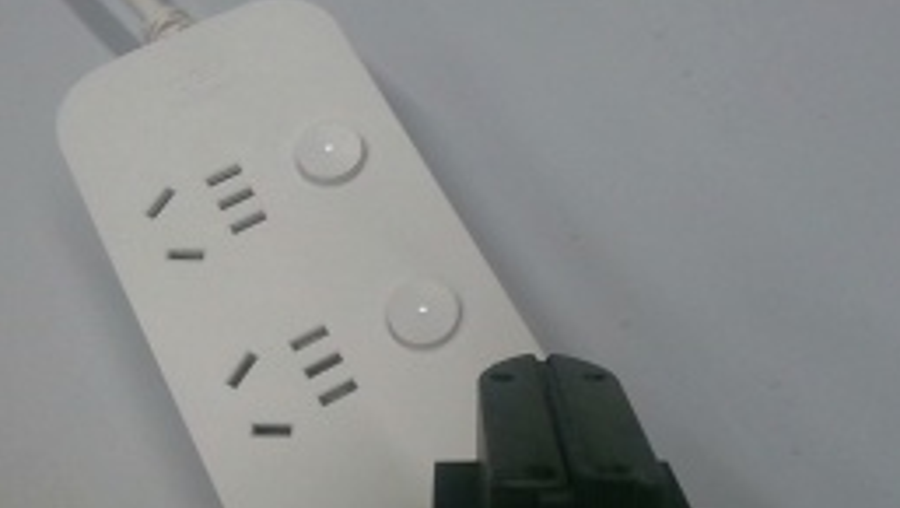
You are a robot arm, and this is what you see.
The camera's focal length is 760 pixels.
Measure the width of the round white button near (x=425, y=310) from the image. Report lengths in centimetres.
1.4 centimetres.
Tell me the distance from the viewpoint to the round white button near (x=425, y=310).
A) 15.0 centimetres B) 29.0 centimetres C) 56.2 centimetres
A
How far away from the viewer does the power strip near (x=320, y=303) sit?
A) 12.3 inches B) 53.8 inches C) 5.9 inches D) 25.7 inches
C
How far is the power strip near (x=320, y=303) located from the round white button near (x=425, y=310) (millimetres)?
21 millimetres.
